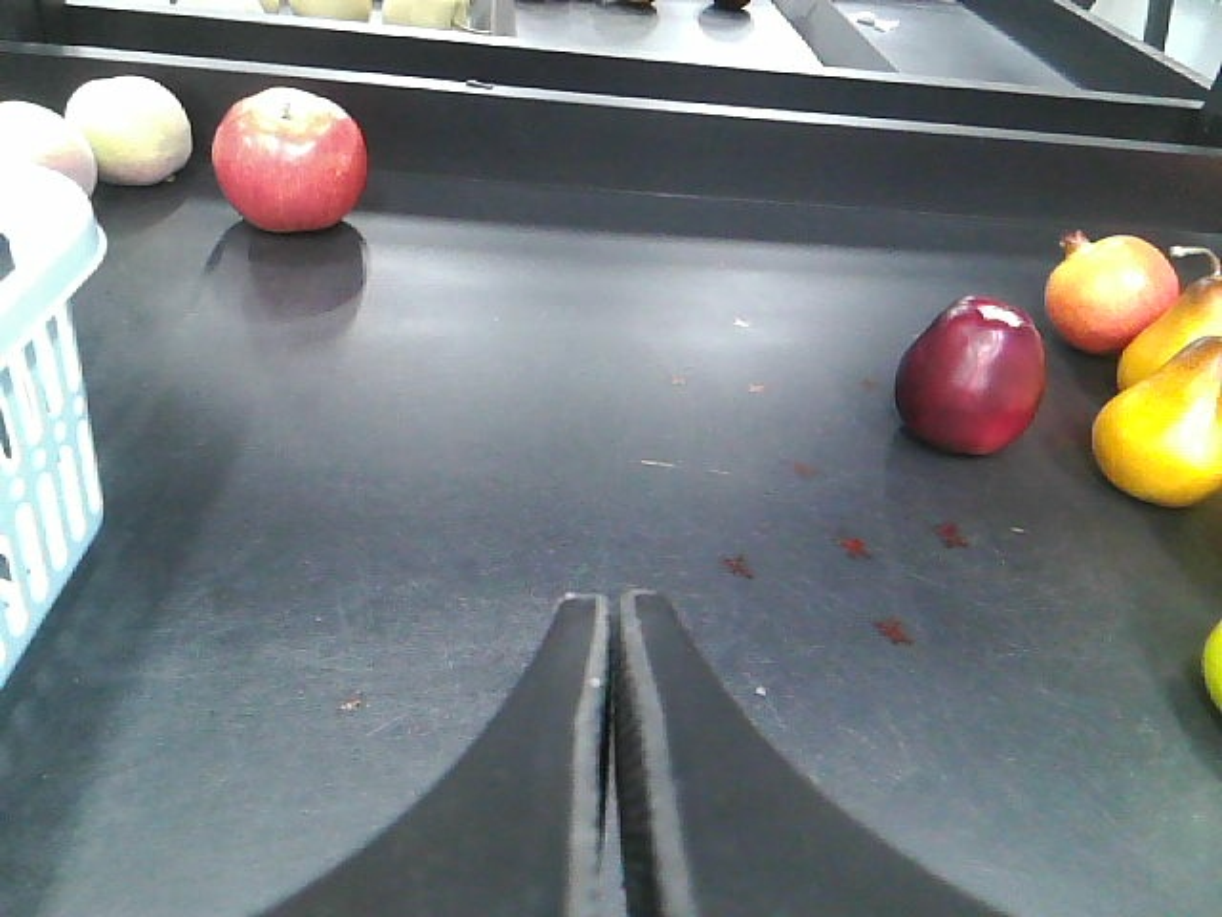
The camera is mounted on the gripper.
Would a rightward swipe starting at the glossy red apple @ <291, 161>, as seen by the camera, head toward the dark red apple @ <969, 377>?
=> yes
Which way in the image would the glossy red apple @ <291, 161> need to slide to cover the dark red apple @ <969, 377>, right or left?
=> right
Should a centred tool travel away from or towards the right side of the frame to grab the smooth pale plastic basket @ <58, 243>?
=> away from
